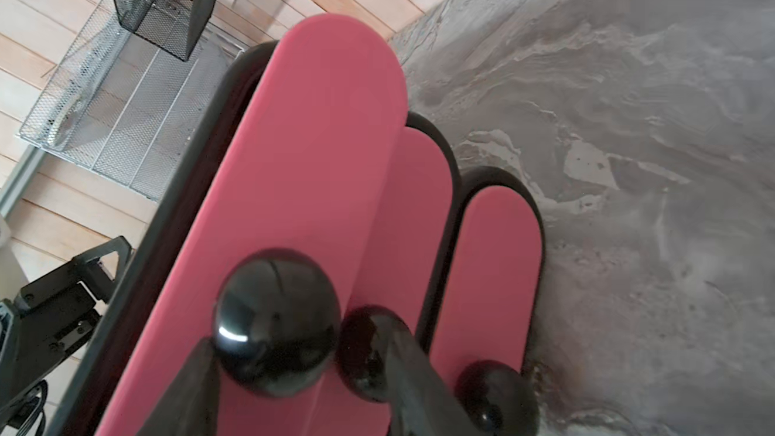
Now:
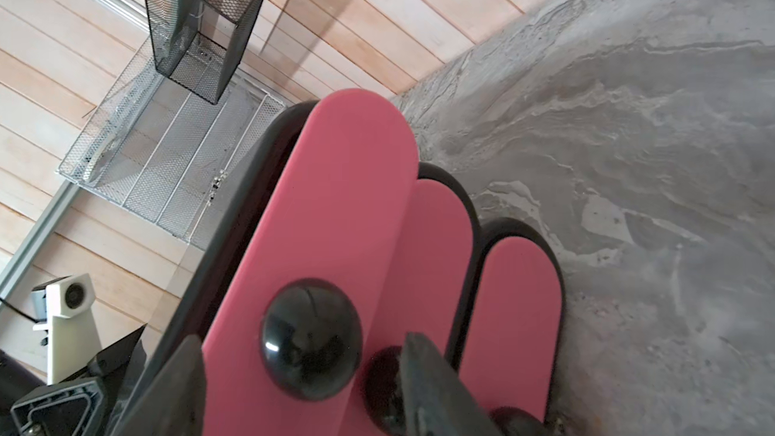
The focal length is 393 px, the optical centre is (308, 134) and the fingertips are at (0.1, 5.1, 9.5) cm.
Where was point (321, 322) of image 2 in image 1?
[289, 302]
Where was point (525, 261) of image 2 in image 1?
[506, 210]
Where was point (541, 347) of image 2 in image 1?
[520, 298]
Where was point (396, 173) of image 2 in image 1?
[382, 118]
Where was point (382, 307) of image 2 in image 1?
[362, 275]
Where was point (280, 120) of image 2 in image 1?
[239, 62]
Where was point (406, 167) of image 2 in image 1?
[393, 111]
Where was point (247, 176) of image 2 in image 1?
[200, 131]
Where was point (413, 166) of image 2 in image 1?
[402, 110]
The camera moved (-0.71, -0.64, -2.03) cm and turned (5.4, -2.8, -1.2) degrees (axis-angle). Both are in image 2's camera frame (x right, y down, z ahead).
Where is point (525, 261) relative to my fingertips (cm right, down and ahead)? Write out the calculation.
Match in image 1: (506, 210)
Lens distortion: small
With the camera's turn undone = (506, 210) rotated by (-5.4, 2.8, 1.2) degrees = (534, 256)
Disparity in x = 534 - 525 = 9 px, too small to triangulate
Depth ~ 20.6 cm
Right of the camera ~ 11.4 cm
Down from the camera ~ 6.2 cm
Offset = (right, down, depth) - fingertips = (11.4, 6.2, 20.6) - (0.1, 5.1, 9.5) = (11.3, 1.1, 11.1) cm
Between the fingers? no
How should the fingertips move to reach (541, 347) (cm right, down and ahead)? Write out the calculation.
Match in image 1: (520, 298)
Lens distortion: small
With the camera's turn undone = (520, 298) rotated by (-5.4, 2.8, 1.2) degrees = (552, 354)
Disparity in x = 552 - 541 = 11 px
Pixels from centre = 552 - 308 = 244 px
Depth = (focal length * move right - pixels from centre * move ahead) / disparity = (393 * (-0.71) - 244 * (-2.03)) / 11 = (-279.03 - (-495.32)) / 11 = 216.29 / 11 = 19.7 cm
Right of the camera ~ 11.8 cm
Down from the camera ~ 10.0 cm
Offset = (right, down, depth) - fingertips = (11.8, 10.0, 19.7) - (0.1, 5.1, 9.5) = (11.7, 4.9, 10.2) cm
Between the fingers? no
